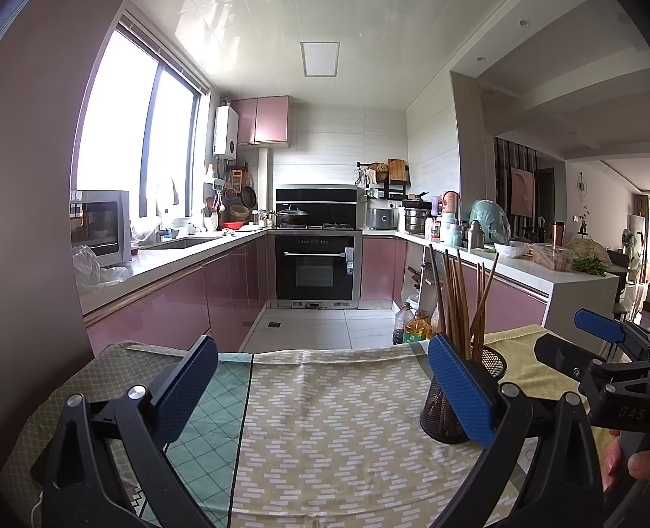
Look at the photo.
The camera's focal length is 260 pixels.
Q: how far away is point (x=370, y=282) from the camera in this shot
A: About 2519 mm.
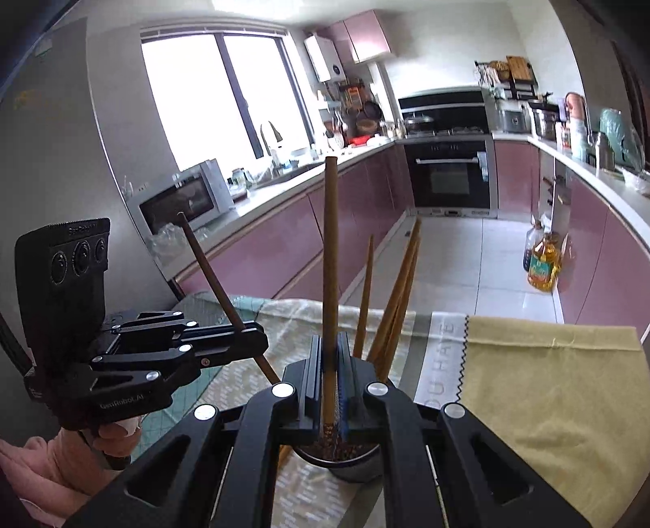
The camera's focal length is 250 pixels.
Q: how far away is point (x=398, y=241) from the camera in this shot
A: About 1998 mm.
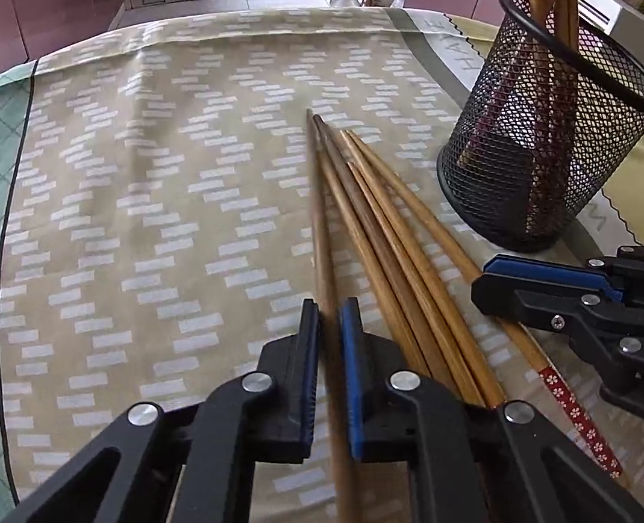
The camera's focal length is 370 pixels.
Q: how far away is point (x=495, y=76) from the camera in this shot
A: About 123 mm.
